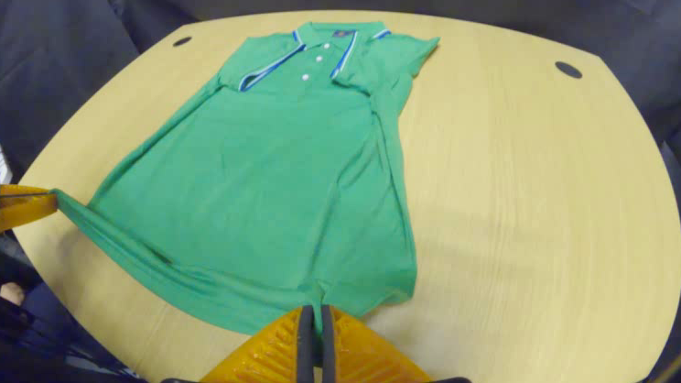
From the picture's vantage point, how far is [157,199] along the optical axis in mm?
276

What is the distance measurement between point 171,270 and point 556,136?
441 mm

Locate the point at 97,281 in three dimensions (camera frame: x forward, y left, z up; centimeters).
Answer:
(22.3, 26.3, -11.7)

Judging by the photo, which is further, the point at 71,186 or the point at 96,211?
the point at 71,186

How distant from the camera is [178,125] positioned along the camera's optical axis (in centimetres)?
34.9

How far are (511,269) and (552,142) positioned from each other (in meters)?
0.19

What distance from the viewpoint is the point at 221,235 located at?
24.5 cm

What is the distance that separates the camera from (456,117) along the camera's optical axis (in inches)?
12.16

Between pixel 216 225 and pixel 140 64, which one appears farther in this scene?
pixel 140 64

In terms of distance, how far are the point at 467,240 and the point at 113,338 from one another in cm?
34.9

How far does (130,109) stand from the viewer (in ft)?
1.36

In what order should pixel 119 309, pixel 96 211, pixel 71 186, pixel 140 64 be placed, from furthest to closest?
pixel 140 64 → pixel 71 186 → pixel 96 211 → pixel 119 309

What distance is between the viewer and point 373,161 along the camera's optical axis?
0.914ft

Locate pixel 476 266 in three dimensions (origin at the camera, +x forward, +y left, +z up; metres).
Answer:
(0.210, -0.110, -0.068)

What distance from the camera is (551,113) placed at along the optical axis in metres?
0.30

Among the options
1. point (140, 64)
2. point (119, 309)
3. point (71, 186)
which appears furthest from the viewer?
point (140, 64)

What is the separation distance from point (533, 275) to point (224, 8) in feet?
2.89

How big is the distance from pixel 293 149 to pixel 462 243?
194 millimetres

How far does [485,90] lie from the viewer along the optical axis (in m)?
0.34

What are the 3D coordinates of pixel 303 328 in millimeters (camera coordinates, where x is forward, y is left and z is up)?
(113, 15, -67)

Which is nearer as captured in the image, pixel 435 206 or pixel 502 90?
pixel 435 206

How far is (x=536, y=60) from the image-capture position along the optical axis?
37.8cm

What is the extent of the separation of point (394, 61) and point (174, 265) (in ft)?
1.31
